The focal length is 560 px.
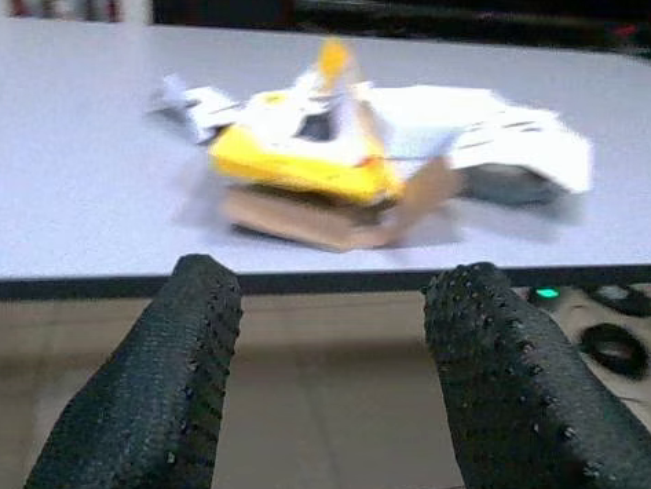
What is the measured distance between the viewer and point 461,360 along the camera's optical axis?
8.8cm

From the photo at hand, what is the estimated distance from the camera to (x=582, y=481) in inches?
2.30

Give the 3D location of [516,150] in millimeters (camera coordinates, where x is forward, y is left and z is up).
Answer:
(392, -131, 65)

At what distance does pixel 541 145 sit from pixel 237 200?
223mm

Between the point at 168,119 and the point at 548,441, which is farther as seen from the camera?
the point at 168,119

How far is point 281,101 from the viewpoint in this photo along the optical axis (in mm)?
467

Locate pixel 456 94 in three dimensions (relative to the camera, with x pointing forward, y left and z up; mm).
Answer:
(554, -127, 147)

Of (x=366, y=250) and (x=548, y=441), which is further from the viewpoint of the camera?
(x=366, y=250)

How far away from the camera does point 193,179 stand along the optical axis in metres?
0.385

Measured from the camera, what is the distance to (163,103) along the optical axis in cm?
49.1

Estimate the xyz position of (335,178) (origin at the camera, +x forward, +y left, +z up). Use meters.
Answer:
(0.336, -0.005, 0.040)

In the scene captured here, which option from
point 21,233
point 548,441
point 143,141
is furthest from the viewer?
point 143,141

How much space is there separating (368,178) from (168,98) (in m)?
0.226

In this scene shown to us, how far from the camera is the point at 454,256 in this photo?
1.109 ft

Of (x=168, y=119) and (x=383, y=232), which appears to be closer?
(x=383, y=232)

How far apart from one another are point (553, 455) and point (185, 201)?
31.9 centimetres

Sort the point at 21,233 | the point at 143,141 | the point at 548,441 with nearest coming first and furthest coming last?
the point at 548,441
the point at 21,233
the point at 143,141

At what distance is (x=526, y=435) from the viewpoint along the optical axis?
67mm

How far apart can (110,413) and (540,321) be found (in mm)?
57

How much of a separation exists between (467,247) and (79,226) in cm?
23.1

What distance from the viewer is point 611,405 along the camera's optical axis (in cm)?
6.5

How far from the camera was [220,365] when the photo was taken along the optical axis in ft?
0.275

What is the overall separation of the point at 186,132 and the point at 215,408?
409 mm
